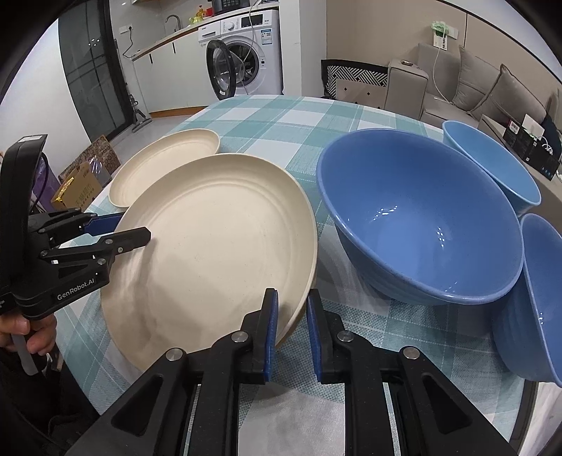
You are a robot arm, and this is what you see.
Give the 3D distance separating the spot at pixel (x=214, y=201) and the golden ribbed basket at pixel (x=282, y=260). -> No golden ribbed basket in view, so I can't say.
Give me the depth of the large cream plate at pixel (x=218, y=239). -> About 6.8 in from the camera.
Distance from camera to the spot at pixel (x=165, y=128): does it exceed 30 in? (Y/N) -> Y.
